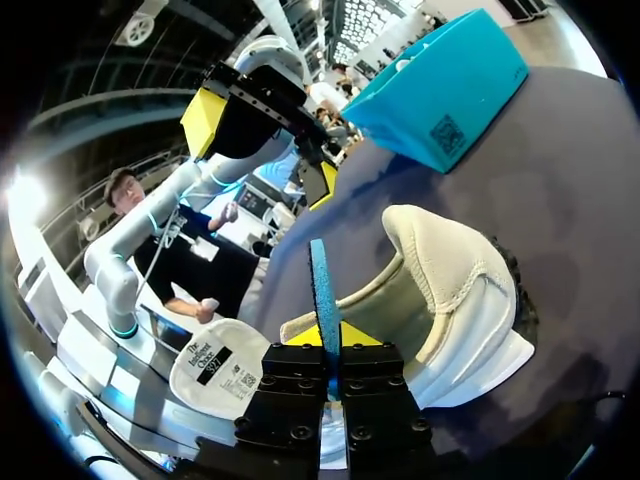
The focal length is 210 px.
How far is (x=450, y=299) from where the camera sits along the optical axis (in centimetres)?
6.8

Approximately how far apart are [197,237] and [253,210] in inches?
142.65

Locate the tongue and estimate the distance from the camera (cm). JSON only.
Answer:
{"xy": [245, 345], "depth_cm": 12.1}

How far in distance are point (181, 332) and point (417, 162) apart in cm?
296.1

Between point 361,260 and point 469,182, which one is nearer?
point 469,182

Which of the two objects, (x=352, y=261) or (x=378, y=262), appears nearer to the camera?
(x=378, y=262)

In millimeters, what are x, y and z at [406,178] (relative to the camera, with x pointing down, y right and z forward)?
(-115, 123, 331)

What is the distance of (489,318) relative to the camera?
0.07 meters

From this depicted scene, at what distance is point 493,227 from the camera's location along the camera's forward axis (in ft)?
0.50

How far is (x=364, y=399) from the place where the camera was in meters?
0.06

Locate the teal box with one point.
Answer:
(470, 60)

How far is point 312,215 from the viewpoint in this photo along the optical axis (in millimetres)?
730

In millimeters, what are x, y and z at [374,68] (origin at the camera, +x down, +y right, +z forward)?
(-5564, 1269, 4777)

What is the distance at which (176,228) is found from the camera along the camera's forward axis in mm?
814

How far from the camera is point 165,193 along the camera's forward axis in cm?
48.3

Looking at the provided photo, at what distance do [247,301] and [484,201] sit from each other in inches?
37.01

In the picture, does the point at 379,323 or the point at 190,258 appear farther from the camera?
the point at 190,258

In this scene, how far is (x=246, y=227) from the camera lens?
3.74 metres

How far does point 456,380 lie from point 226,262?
1.01 metres
